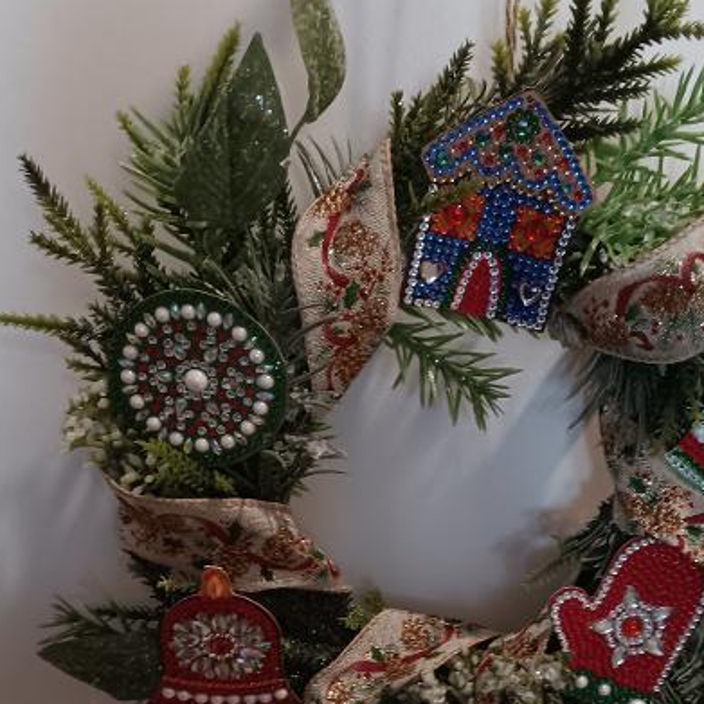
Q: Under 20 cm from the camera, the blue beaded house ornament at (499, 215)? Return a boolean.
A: False
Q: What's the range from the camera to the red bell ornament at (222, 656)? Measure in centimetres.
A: 57.3 cm.
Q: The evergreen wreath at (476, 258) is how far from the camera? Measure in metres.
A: 0.553 m.
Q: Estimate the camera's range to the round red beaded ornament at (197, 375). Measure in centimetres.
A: 53.8 cm.
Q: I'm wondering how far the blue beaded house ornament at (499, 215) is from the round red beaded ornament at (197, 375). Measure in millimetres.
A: 135 mm.
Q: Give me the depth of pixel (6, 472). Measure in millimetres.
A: 643 mm.
